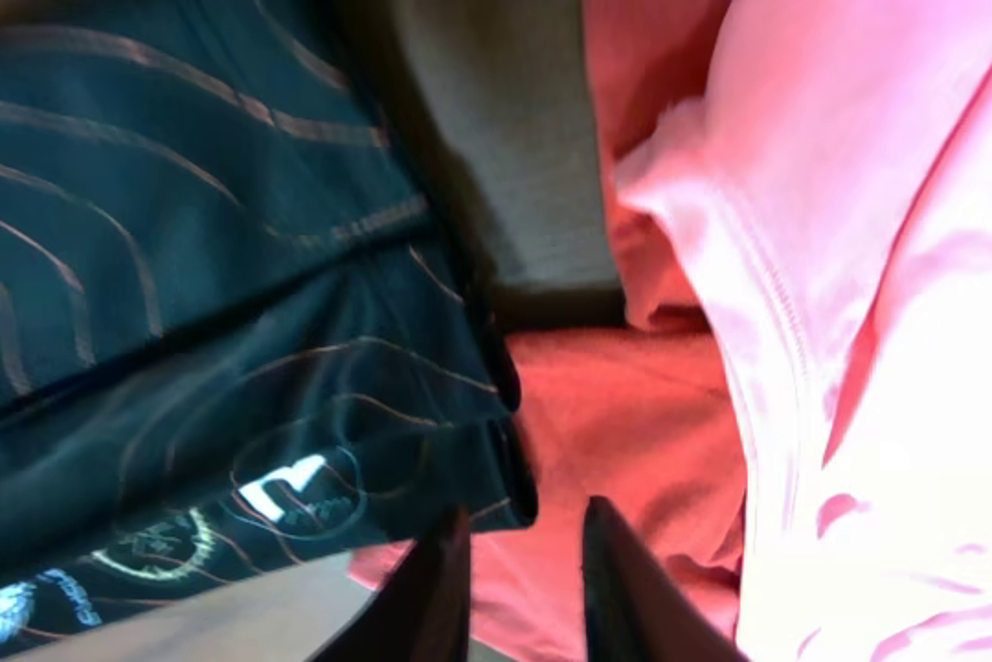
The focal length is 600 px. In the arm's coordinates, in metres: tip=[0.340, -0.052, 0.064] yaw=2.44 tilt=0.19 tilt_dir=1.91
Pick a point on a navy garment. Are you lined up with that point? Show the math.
Navy garment: pixel (230, 388)
Spot straight below the gripper: (479, 331)
Gap right in the picture ≈ -0.067 m
Gap up in the picture ≈ -0.016 m
Picture right, in the arm's axes = (cos(yaw), sin(yaw)) = (cos(2.44), sin(2.44)) = (-0.764, 0.645)
Picture up, in the arm's axes = (-sin(yaw), cos(yaw)) = (-0.645, -0.764)
Move = gap right · picture right + gap up · picture up = -0.067 · (-0.764, 0.645) + (-0.016) · (-0.645, -0.764) = (0.062, -0.031) m
Target = tip + move = (0.340, -0.052) + (0.062, -0.031) = (0.402, -0.083) m
Length of the move = √(0.062² + (-0.031)²) = 0.069 m
Lined up (within 0.02 m)? 0.069 ≥ 0.02, so no
